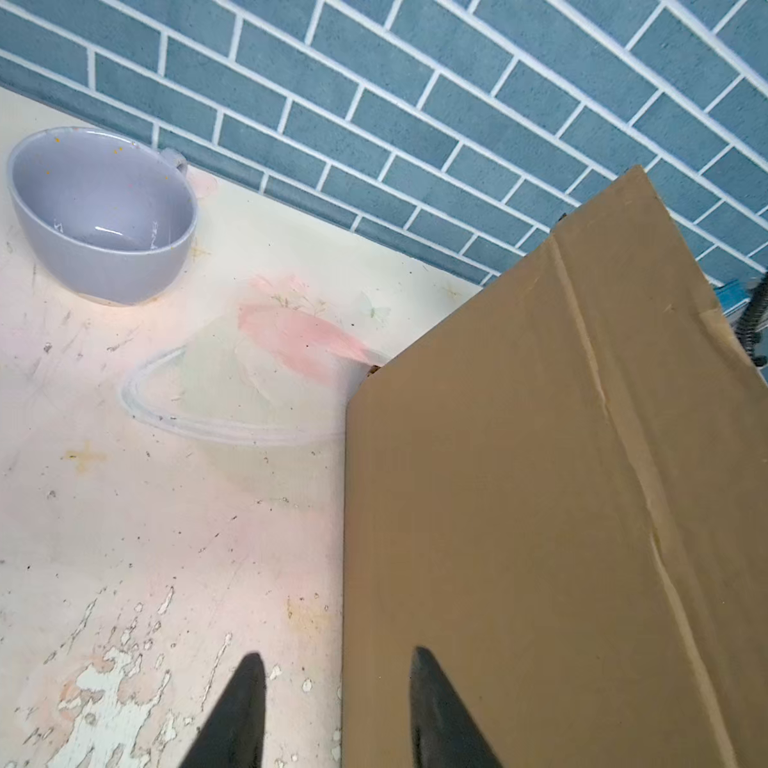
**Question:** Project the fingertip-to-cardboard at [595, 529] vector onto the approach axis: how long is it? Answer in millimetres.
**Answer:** 62 millimeters

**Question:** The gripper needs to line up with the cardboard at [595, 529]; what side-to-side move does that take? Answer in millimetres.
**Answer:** 97 millimeters right

